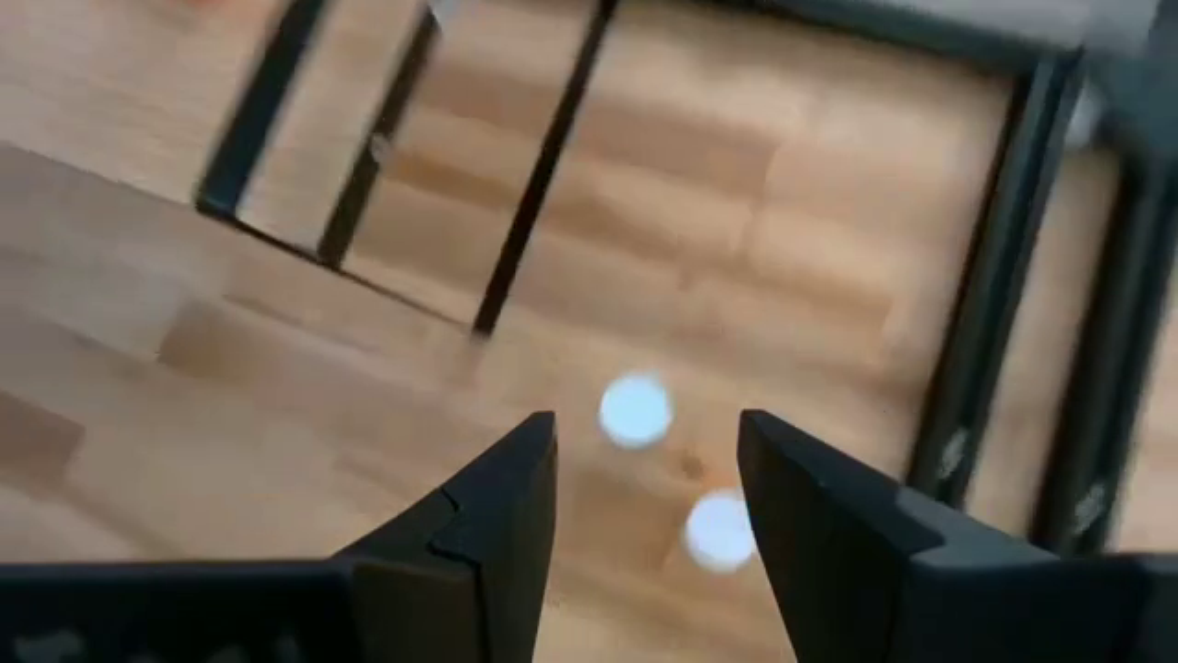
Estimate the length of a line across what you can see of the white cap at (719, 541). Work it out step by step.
Real span ~ 3.5 cm
Edge pixels: (708, 495), (727, 572)
Span in the image = sqrt((727 - 708)**2 + (572 - 495)**2) = 79 px
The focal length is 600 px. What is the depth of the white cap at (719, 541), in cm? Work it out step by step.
Depth = focal length * real span / span in the image = 600 * 3.5 / 79 = 26.6 cm
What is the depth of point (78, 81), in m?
0.354
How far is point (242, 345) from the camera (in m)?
0.316
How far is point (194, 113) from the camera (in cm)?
34.3
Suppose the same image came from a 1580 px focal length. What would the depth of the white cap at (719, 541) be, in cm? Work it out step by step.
Depth = focal length * real span / span in the image = 1580 * 3.5 / 79 = 70.0 cm
